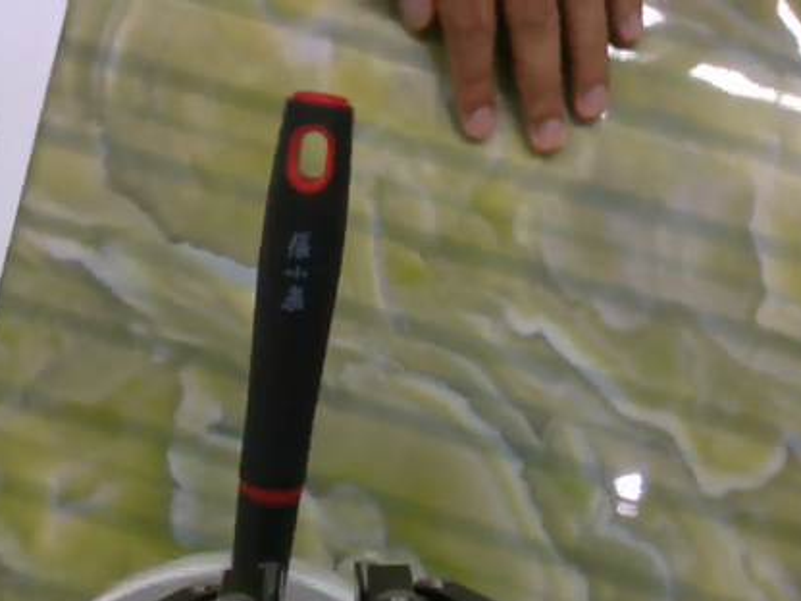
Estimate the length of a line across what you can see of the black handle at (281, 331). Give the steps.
True size ~ 2.4 cm
Opposite edges: (254, 327), (328, 338)
Size in the image = sqrt((328 - 254)**2 + (338 - 327)**2) = 75 px
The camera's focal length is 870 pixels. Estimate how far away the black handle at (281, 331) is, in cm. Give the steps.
Distance = focal length * true size / size in the image = 870 * 2.4 / 75 = 27.8 cm
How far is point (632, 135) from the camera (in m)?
0.40
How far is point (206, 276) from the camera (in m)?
0.40
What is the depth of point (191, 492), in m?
0.40
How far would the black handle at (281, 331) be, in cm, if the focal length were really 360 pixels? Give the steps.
Distance = focal length * true size / size in the image = 360 * 2.4 / 75 = 11.5 cm
